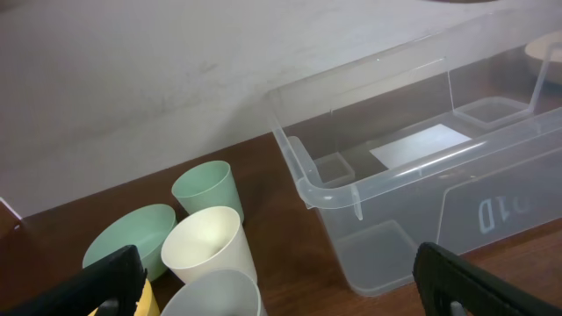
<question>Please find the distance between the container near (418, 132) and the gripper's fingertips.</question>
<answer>About 42.4 centimeters.</answer>
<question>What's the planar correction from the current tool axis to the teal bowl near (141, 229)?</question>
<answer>Left by 20.5 centimeters, down by 20.3 centimeters.</answer>
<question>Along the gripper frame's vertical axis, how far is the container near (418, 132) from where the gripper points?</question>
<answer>Down by 8.8 centimeters.</answer>
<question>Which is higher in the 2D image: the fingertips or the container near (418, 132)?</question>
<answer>The container near (418, 132).</answer>
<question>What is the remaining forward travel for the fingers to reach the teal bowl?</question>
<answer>About 25.5 centimeters.</answer>
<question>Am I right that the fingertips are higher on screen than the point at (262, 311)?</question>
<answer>Yes.</answer>
